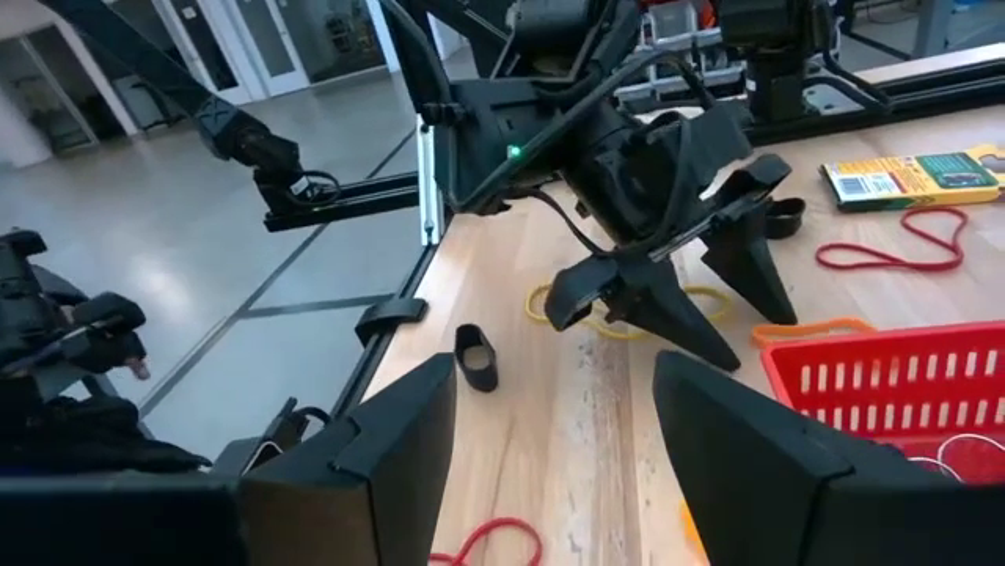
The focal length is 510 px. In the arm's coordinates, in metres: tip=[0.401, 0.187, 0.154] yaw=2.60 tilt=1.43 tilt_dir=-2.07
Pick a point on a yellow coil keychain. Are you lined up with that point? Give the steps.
Yellow coil keychain: pixel (707, 291)
Going straight down, the gripper lands: below the image
Error right in the image ~ 0.095 m
Error up in the image ~ 0.226 m
Image right, in the arm's axes = (cos(yaw), sin(yaw)) = (cos(2.60), sin(2.60)) = (-0.857, 0.516)
Image up, in the arm's axes = (-sin(yaw), cos(yaw)) = (-0.516, -0.857)
Move = error right * image right + error up * image up = 0.095 * (-0.857, 0.516) + 0.226 * (-0.516, -0.857) = (-0.198, -0.145) m
Target = tip + move = (0.401, 0.187) + (-0.198, -0.145) = (0.203, 0.042) m
Distance to move = sqrt((-0.198)**2 + (-0.145)**2) = 0.245 m
Lined up (within 0.02 m)? 0.245 >= 0.02, so no
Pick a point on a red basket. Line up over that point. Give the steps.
Red basket: pixel (902, 385)
Going straight down, the gripper lands: below the image
Error right in the image ~ 0.137 m
Error up in the image ~ 0.088 m
Image right, in the arm's axes = (cos(yaw), sin(yaw)) = (cos(2.60), sin(2.60)) = (-0.857, 0.516)
Image up, in the arm's axes = (-sin(yaw), cos(yaw)) = (-0.516, -0.857)
Move = error right * image right + error up * image up = 0.137 * (-0.857, 0.516) + 0.088 * (-0.516, -0.857) = (-0.163, -0.005) m
Target = tip + move = (0.401, 0.187) + (-0.163, -0.005) = (0.238, 0.182) m
Distance to move = sqrt((-0.163)**2 + (-0.005)**2) = 0.163 m
Lined up to begin with (within 0.02 m)? 0.163 >= 0.02, so no
